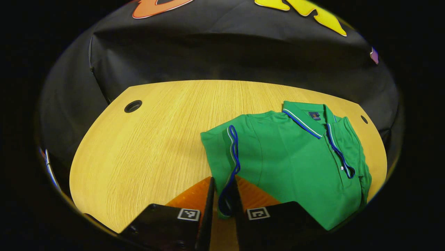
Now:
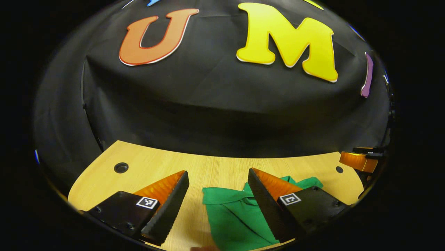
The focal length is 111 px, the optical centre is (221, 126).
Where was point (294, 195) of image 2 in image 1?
on the gripper
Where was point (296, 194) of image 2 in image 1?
on the gripper
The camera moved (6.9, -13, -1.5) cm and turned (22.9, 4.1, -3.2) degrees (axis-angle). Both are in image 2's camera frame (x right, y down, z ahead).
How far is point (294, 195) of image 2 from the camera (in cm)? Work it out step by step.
Same point in image 1: it moves with the camera, so can't triangulate
Depth ≈ 5.3 cm
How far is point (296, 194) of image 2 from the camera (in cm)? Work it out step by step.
Same point in image 1: it moves with the camera, so can't triangulate
Depth ≈ 5.3 cm
